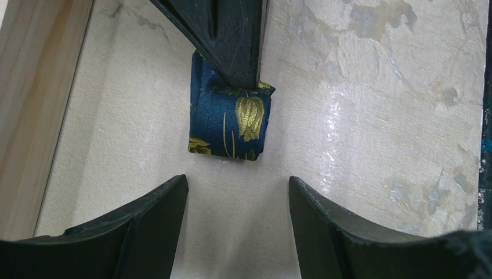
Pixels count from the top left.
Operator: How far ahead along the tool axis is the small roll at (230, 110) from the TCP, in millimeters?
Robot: 26 mm
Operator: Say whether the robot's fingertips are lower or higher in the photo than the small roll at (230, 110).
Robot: lower
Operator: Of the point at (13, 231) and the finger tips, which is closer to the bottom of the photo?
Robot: the point at (13, 231)
